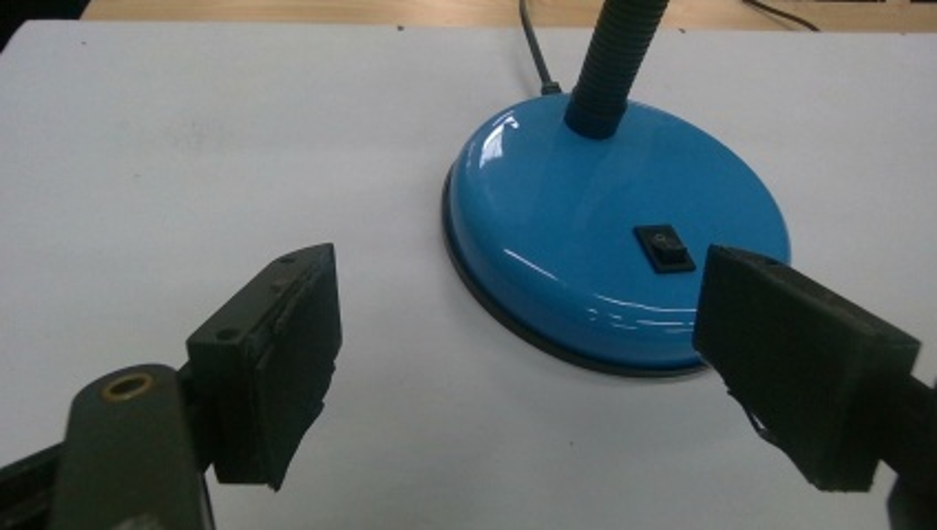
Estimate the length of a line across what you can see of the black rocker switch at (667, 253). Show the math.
Actual size ≈ 2.0 cm
Endpoints: (651, 226), (678, 272)
Size in pixels = √((678 − 651)² + (272 − 226)²) = 53 px
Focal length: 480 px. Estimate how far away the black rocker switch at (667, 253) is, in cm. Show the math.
Depth = focal length × actual size / size in pixels = 480 × 2.0 / 53 = 18.1 cm
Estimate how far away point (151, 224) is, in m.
0.183
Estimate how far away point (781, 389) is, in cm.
7.8
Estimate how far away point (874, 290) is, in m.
0.204
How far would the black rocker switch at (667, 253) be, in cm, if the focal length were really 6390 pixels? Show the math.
Depth = focal length × actual size / size in pixels = 6390 × 2.0 / 53 = 241.1 cm
